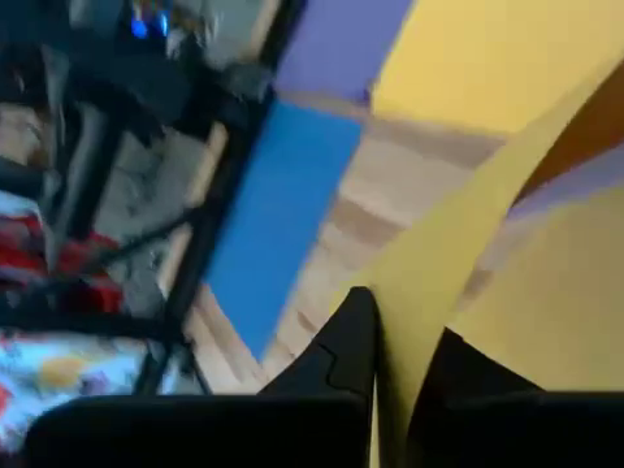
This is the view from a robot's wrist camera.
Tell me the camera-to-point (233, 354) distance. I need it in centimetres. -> Depth: 56.0 centimeters.
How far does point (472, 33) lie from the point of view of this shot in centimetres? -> The camera is 35.9 centimeters from point (472, 33).
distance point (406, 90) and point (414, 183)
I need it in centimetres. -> Approximately 10.0 centimeters.
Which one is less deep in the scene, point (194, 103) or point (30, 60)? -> It looks like point (30, 60) is nearer.
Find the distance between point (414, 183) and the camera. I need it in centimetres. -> Roughly 38.1 centimeters.
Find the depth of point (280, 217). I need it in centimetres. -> The camera is 55.1 centimeters from point (280, 217).
